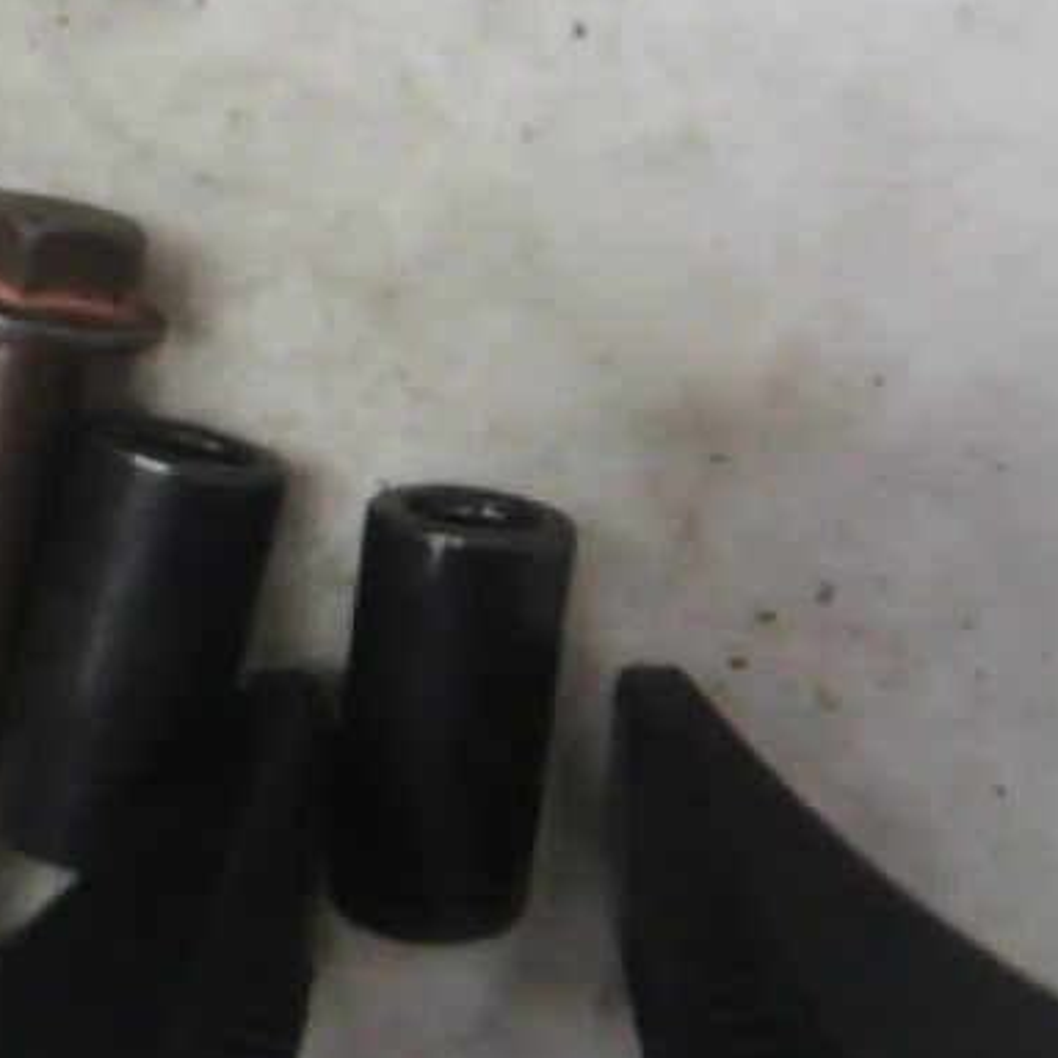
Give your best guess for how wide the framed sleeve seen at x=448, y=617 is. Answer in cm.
1.7 centimeters
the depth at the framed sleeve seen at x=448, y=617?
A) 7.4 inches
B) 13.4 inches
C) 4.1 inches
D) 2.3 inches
C
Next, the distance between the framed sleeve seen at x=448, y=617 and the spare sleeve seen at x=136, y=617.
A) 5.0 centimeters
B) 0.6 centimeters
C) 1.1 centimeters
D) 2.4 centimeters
D
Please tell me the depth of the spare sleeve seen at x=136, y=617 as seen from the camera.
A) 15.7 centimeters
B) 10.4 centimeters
B
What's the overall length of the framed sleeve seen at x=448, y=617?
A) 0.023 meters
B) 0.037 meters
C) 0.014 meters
B
